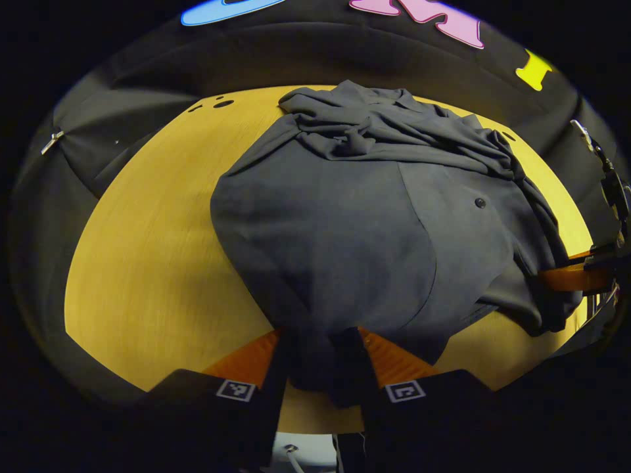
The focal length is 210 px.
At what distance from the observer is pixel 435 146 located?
24.2 cm

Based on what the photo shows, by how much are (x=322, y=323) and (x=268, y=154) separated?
220 millimetres

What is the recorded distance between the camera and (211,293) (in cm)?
14.8

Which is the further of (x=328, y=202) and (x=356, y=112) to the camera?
(x=356, y=112)

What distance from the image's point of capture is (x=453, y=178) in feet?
0.70

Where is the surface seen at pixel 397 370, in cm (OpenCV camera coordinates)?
(3.8, 7.2, 7.5)

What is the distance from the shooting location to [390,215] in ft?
0.59

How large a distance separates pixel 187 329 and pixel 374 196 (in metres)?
0.21

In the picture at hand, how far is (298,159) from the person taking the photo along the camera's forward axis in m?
0.23

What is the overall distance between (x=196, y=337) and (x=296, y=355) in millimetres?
81

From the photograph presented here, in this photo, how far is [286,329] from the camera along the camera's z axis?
4.94 inches

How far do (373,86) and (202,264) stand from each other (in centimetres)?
62.8

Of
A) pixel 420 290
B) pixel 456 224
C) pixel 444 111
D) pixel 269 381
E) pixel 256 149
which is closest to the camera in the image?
pixel 269 381

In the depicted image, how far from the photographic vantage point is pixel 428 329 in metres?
0.12

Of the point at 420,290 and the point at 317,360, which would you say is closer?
the point at 317,360

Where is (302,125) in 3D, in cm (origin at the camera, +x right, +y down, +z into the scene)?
(-1.9, -17.5, 25.6)

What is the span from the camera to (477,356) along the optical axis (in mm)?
105

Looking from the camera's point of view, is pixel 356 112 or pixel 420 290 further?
pixel 356 112

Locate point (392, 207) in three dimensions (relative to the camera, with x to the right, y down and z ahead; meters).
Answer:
(0.072, -0.031, 0.187)

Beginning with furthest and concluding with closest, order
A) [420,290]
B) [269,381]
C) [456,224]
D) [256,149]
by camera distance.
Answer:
1. [256,149]
2. [456,224]
3. [420,290]
4. [269,381]

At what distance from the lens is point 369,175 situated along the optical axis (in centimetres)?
21.5

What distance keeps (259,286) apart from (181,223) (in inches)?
4.76

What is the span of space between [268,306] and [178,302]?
0.271 feet
